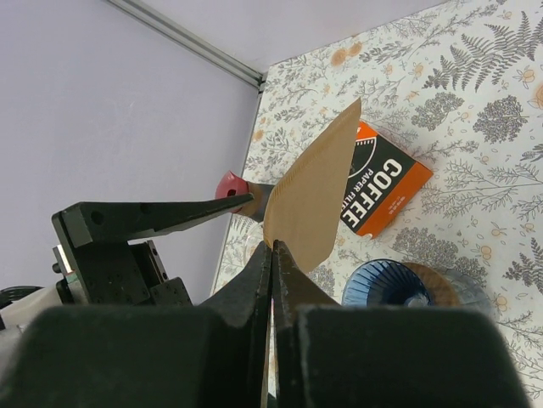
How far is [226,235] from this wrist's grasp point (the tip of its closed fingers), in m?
0.712

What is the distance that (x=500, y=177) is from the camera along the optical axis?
408 mm

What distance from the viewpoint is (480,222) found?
0.413 m

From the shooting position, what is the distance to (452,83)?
1.579 ft

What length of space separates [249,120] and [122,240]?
0.782 meters

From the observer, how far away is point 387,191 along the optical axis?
0.456 meters

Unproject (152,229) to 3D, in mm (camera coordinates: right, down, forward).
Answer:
(-74, 13, 200)

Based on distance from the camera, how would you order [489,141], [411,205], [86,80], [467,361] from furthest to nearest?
[86,80]
[411,205]
[489,141]
[467,361]

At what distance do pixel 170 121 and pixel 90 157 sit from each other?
0.647 ft

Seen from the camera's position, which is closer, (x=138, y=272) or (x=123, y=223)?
(x=123, y=223)

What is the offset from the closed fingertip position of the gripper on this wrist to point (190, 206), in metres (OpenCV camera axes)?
(-0.053, -0.020, 0.068)

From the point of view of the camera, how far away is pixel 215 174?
2.881 feet

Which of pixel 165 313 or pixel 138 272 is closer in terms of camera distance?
pixel 165 313

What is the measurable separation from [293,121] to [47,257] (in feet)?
1.891

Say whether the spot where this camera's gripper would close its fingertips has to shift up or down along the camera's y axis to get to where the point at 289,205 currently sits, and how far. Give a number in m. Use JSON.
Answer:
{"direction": "up", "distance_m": 0.020}

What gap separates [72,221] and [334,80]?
0.605 meters

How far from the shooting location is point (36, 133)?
624mm

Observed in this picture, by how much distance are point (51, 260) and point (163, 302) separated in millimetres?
578

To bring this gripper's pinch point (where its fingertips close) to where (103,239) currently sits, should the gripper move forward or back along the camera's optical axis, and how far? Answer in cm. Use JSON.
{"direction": "forward", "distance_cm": 2.4}

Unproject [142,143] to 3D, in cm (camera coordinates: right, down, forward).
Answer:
(-29.9, -14.6, 75.1)

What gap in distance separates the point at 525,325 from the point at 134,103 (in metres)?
0.780

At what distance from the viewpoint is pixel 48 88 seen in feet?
2.064

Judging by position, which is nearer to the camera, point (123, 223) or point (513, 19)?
point (123, 223)

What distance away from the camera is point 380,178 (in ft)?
1.533

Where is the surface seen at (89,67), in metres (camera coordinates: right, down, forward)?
(-0.377, -0.284, 0.669)

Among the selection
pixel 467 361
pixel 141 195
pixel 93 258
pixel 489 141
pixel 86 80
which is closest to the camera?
pixel 467 361

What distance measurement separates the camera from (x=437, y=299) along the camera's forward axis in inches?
11.71
